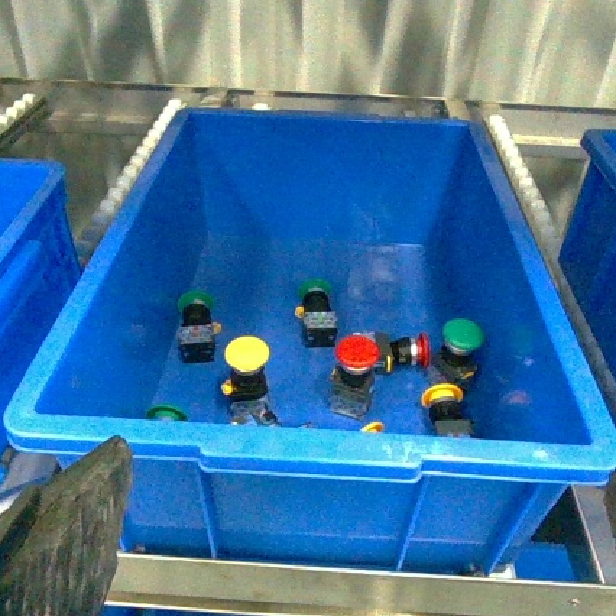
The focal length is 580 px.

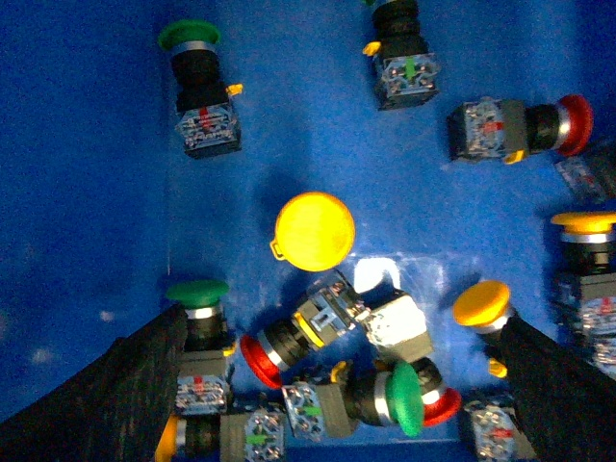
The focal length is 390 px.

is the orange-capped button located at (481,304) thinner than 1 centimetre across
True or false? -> False
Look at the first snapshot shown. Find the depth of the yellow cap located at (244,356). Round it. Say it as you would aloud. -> Fifty-two centimetres
